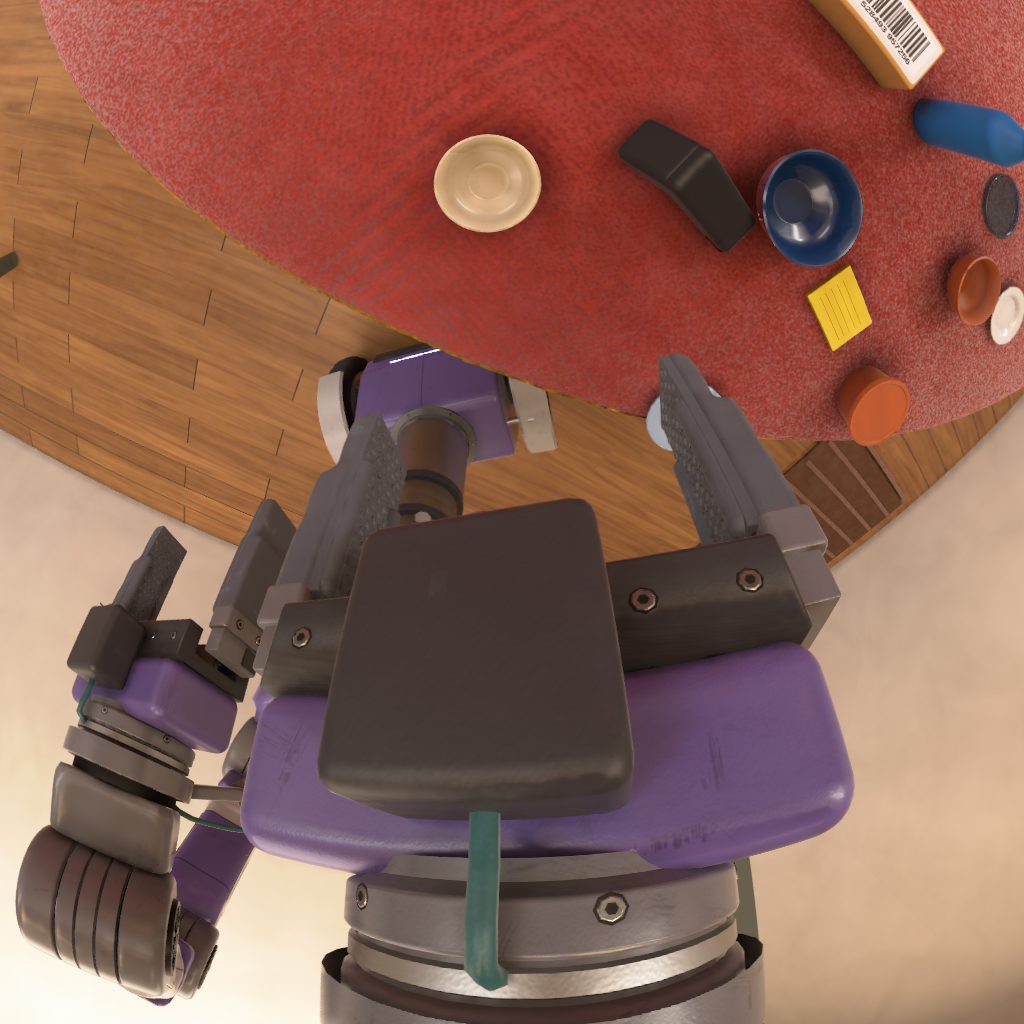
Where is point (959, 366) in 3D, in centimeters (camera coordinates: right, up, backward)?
(67.2, 21.9, -43.0)

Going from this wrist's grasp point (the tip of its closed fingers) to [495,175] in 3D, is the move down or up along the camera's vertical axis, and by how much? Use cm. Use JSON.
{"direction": "up", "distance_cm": 26.4}

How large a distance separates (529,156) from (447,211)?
8.5 cm

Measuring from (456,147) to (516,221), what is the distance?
8.5 cm

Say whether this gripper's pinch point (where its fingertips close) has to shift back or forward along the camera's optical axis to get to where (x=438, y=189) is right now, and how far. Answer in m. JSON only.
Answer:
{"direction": "forward", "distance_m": 0.163}

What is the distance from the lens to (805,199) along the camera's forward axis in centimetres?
31.8

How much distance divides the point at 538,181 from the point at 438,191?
8.4 cm

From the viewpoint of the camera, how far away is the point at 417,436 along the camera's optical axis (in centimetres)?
90.3

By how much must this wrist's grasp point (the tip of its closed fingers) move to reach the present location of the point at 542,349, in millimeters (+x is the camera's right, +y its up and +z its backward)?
(29, 139, -312)

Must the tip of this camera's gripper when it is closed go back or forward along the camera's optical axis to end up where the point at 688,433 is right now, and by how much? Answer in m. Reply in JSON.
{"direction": "back", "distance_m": 0.044}

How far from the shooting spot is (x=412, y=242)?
38.0 centimetres

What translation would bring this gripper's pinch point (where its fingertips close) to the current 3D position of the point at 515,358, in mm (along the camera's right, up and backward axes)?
(0, 131, -320)

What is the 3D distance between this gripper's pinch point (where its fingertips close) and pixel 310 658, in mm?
108

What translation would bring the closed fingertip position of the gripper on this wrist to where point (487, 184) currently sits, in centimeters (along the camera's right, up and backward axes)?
(-2.6, 25.8, -18.2)

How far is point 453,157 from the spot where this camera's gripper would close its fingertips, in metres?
0.31

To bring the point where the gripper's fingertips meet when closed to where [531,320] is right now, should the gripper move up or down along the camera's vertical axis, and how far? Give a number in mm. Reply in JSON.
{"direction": "up", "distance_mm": 163}

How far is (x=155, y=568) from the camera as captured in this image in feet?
0.77

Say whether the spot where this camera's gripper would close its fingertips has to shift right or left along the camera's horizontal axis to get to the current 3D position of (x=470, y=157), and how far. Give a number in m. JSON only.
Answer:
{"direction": "left", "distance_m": 0.040}

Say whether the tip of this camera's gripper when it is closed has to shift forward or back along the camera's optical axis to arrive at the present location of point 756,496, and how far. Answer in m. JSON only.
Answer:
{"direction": "back", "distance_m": 0.067}

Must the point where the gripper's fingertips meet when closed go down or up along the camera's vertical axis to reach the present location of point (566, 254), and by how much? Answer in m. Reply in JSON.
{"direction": "up", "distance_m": 0.214}
